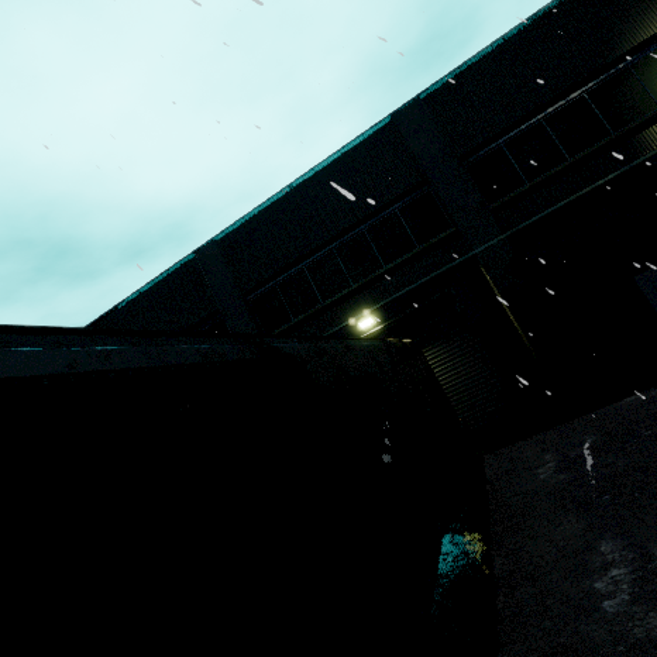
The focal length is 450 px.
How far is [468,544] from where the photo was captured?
769 centimetres

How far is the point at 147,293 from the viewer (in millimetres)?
16807

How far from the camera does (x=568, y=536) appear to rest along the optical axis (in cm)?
651

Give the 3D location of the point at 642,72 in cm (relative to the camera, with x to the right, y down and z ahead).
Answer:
(813, -671, 1246)

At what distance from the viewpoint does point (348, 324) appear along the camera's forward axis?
14456 mm

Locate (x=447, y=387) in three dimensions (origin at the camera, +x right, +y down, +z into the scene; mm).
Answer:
(3474, 1740, 13814)

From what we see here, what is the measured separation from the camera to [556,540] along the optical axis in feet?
21.5

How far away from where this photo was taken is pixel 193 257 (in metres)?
16.2

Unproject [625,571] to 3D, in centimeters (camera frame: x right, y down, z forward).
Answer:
(319, 264, 522)

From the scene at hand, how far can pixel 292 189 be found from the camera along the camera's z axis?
15159mm

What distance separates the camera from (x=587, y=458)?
910 centimetres

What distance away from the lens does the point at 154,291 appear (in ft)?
54.9
